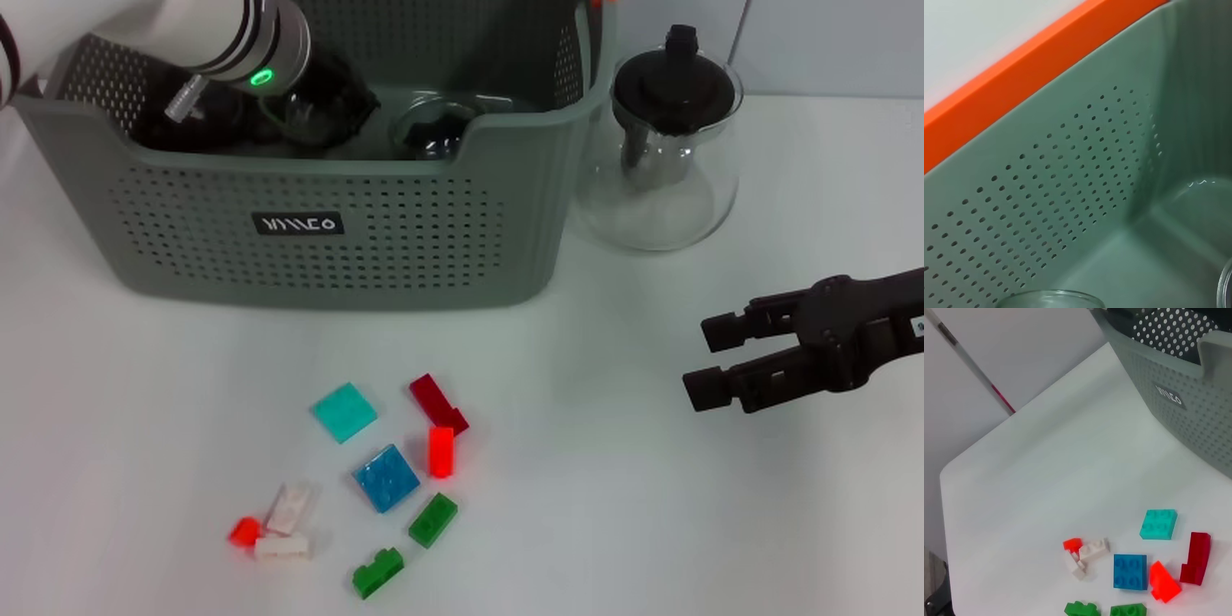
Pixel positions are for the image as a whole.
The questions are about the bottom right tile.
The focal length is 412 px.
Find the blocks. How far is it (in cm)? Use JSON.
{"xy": [1130, 571], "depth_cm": 38.1}
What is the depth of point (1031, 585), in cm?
46.2
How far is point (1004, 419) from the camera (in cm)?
85.0
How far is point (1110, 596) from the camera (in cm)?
39.4
